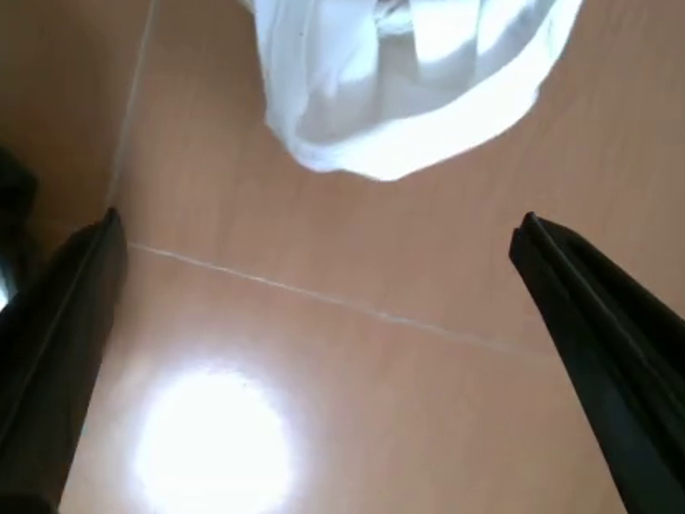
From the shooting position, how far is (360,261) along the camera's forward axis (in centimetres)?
68.8

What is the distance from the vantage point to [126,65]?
24.79 inches

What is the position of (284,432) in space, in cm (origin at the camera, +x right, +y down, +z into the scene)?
(-7.8, 23.5, 71.6)

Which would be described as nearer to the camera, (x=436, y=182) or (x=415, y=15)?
(x=415, y=15)

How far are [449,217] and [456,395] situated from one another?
0.236 metres

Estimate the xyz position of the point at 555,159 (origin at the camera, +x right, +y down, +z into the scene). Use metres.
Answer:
(0.256, -0.119, 0.682)

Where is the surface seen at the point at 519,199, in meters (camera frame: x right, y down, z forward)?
(0.215, -0.072, 0.687)

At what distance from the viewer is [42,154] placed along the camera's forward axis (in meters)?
0.638

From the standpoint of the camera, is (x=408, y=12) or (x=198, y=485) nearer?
(x=408, y=12)

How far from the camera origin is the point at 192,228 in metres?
0.666

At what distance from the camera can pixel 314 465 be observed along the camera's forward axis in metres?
0.726

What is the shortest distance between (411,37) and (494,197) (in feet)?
1.239

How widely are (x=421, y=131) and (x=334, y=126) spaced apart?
52 millimetres

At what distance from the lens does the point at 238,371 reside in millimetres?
699

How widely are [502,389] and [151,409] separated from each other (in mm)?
468

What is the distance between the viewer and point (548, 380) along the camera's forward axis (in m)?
0.732

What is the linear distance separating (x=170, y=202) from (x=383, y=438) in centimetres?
41.9

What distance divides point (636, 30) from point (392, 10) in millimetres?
472

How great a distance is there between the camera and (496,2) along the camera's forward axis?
0.311 metres

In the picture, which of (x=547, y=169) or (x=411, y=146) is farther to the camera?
(x=547, y=169)

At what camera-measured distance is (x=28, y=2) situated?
1.999 feet
